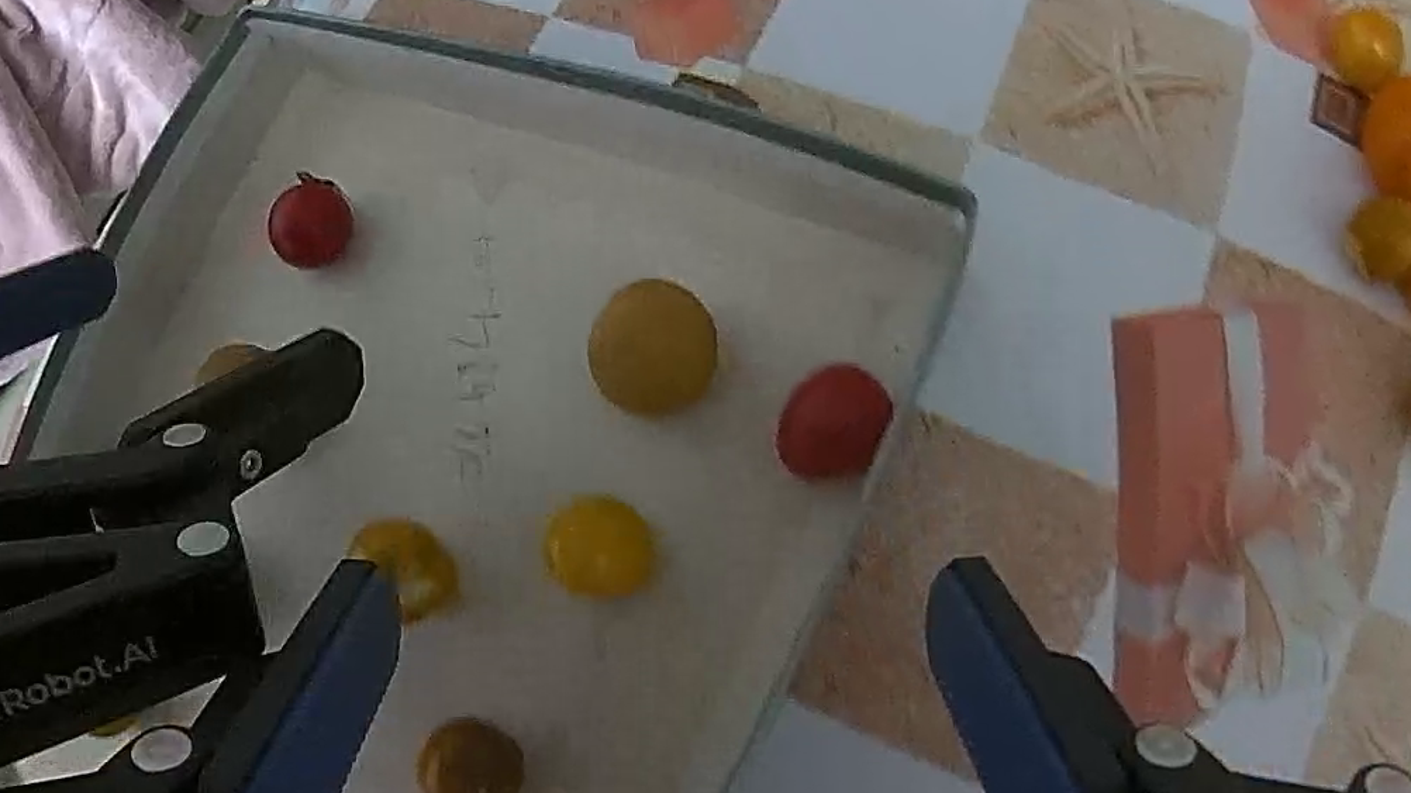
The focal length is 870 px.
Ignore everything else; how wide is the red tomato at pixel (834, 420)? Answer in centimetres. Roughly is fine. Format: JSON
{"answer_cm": 2}
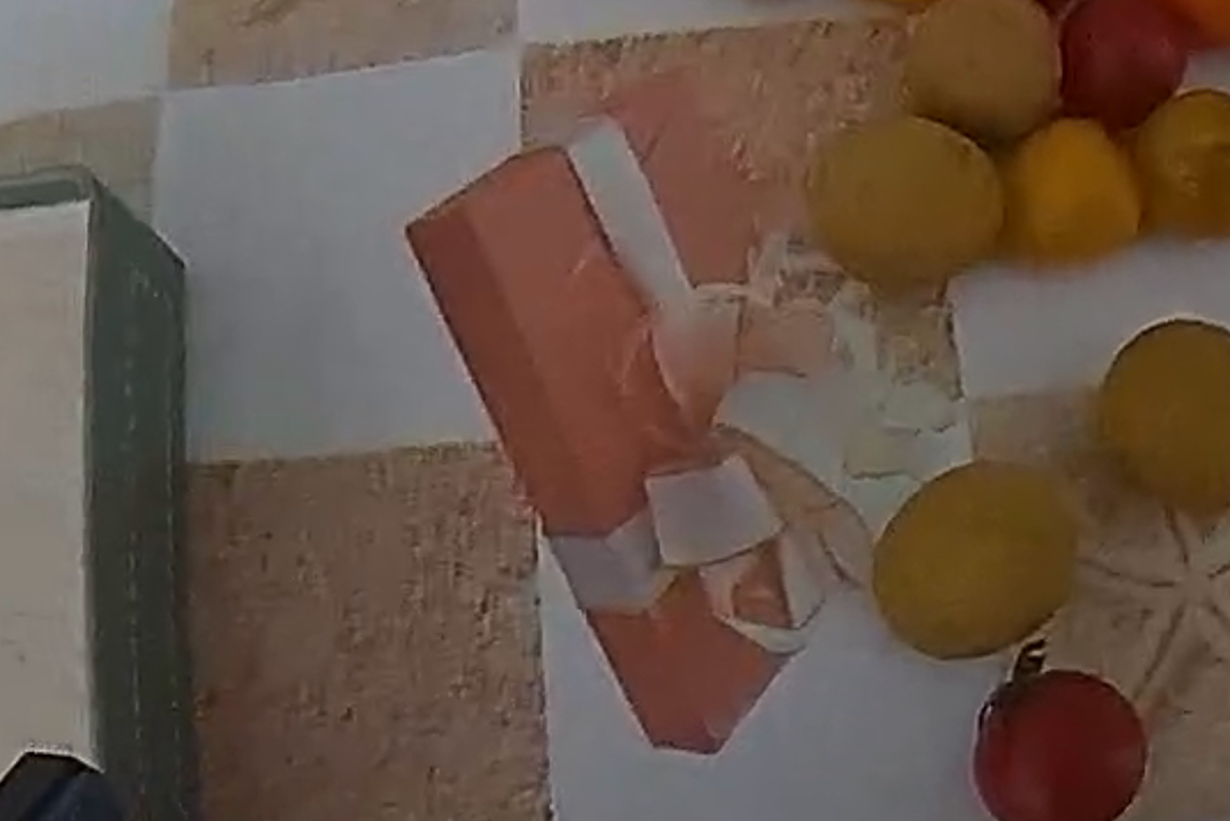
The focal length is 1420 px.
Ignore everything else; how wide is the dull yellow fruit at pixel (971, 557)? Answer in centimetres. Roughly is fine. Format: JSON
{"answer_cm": 3}
